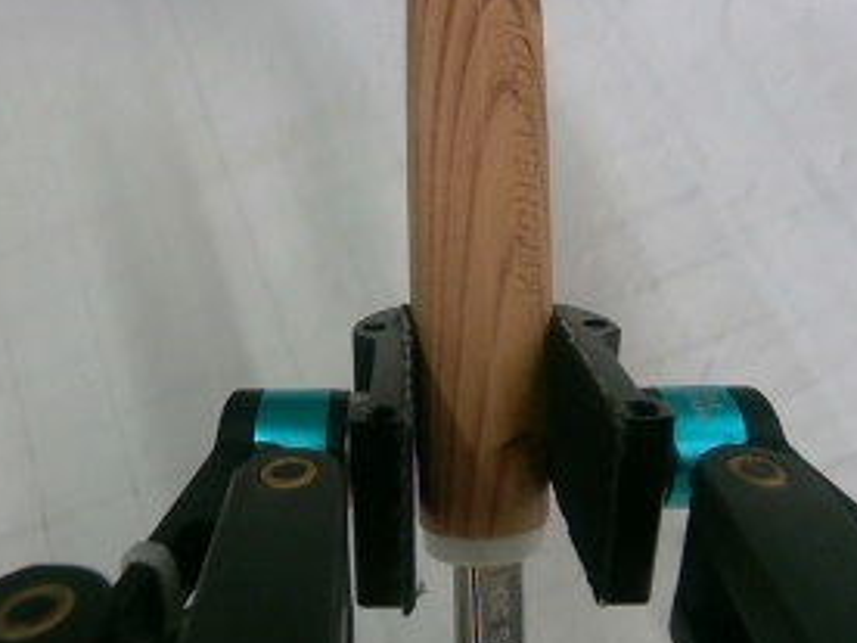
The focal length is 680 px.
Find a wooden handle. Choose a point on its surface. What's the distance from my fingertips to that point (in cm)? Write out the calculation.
Where the fingertips would meet: at (462, 377), depth ≈ 11.2 cm
Wooden handle: at (479, 231), depth ≈ 9.4 cm
Ahead = object depth - fingertip depth = 9.4 - 11.2 = -1.8 cm
Right of the fingertips ≈ 0.1 cm
Down from the fingertips ≈ -2.1 cm
Distance = sqrt(ahead^2 + right^2 + down^2) = sqrt((-1.8)^2 + 0.1^2 + (-2.1)^2) = 2.8 cm
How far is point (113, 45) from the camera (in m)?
0.21
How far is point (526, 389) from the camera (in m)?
0.10
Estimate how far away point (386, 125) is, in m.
0.20
